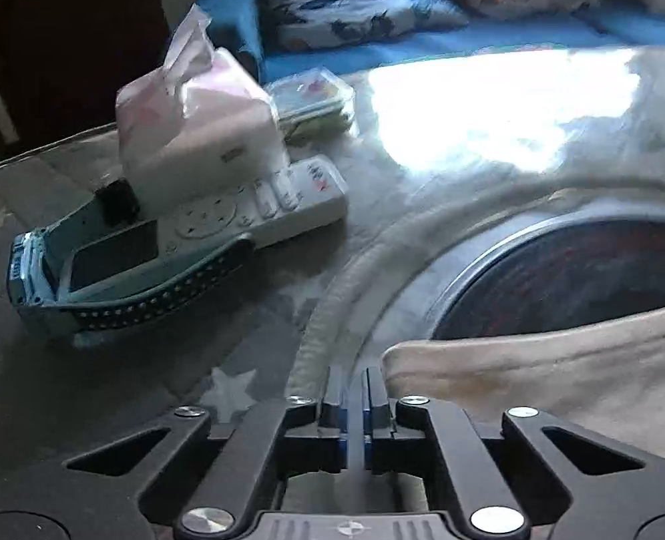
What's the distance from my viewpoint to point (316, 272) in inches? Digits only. 9.1
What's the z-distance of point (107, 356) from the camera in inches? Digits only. 8.4
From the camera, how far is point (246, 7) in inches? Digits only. 51.8
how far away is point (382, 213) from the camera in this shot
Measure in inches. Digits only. 10.1
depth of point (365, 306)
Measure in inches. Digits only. 8.4
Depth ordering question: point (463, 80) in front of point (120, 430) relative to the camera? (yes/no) no
